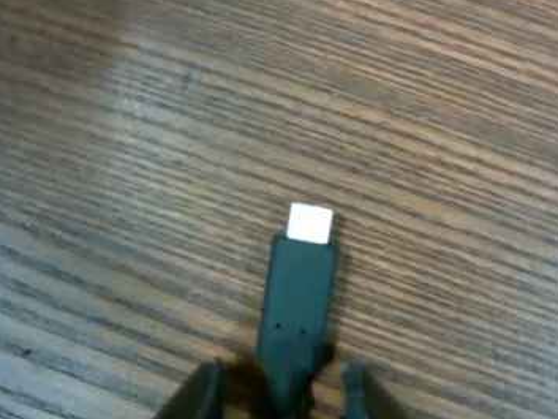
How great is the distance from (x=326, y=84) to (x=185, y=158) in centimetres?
3.0

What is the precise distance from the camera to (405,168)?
0.316 ft

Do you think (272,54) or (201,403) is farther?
(272,54)

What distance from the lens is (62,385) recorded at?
0.102 metres

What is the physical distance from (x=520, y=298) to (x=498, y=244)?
11 mm

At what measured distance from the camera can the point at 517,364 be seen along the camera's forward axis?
9.7 cm

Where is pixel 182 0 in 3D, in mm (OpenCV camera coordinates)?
(-18, -40, 97)

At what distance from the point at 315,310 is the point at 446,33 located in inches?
2.24

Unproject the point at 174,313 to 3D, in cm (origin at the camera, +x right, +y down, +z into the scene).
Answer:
(-2.0, 2.0, 10.0)

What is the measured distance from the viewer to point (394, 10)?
0.095 meters

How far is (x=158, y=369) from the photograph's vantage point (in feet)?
0.331

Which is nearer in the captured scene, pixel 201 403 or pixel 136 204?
pixel 201 403

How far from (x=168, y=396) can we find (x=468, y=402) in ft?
0.190

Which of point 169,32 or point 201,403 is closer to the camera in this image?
point 201,403

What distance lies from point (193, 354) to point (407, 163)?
5.5 cm

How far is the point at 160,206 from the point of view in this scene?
0.099 metres

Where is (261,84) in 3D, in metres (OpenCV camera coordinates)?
(-0.003, -0.024, 0.097)

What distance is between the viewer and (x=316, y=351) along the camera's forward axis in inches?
3.75

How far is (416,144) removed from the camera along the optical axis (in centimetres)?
9.6

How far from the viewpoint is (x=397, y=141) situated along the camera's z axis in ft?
0.315
